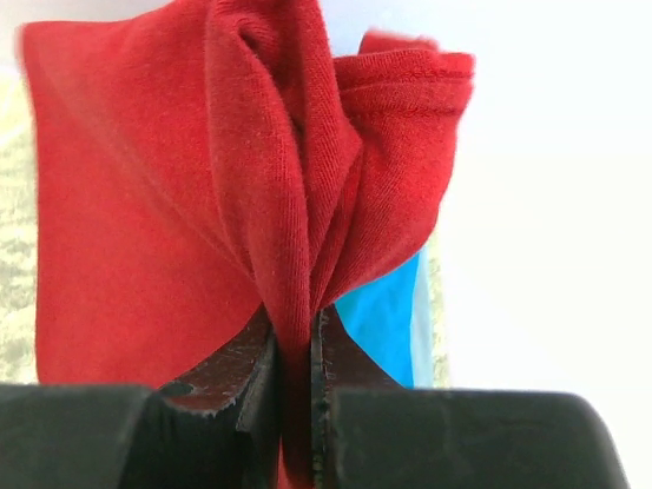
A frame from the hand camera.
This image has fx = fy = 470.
Which of the two, the spot at pixel (533,345) or the spot at pixel (211,71), is further from the camera?
=> The spot at pixel (533,345)
Distance of the spot at pixel (309,238) from the lens?
=> Around 11.3 cm
Which of these two is further from the camera: the spot at pixel (552,206), the spot at pixel (302,243)?
=> The spot at pixel (552,206)
Give me the range from the camera to the spot at pixel (171,217).
=> Around 15.9 cm
